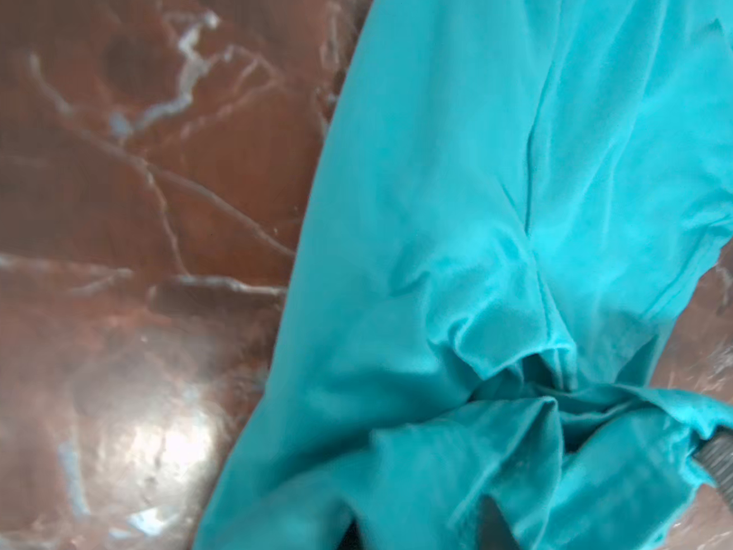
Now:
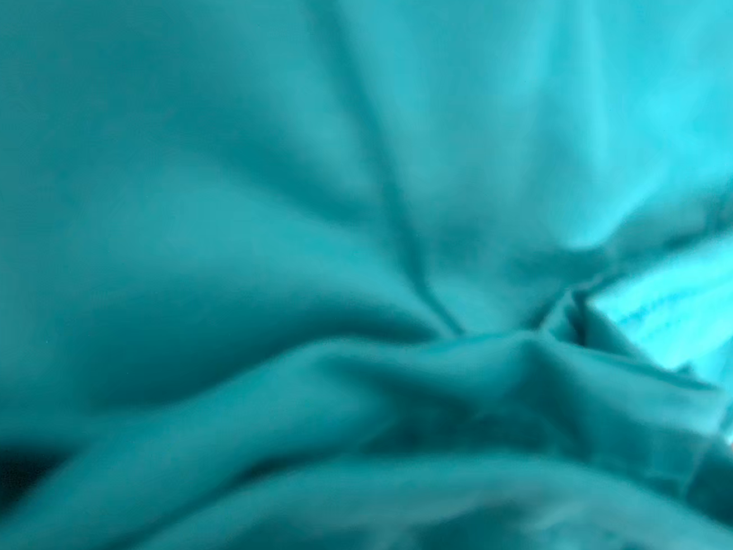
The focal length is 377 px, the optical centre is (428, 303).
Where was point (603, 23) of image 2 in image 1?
[554, 291]
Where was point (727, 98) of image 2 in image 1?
[626, 305]
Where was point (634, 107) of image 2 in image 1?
[572, 319]
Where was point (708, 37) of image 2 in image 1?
[610, 284]
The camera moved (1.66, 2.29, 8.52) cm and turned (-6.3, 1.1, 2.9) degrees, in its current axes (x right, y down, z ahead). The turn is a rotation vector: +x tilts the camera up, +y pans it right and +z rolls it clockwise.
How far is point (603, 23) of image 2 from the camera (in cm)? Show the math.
In image 1: (554, 291)
Lens distortion: small, but non-square pixels can throw off triangulation
Depth: about 6.7 cm
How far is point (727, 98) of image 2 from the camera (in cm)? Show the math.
In image 1: (626, 305)
Lens distortion: small, but non-square pixels can throw off triangulation
Depth: about 9.0 cm
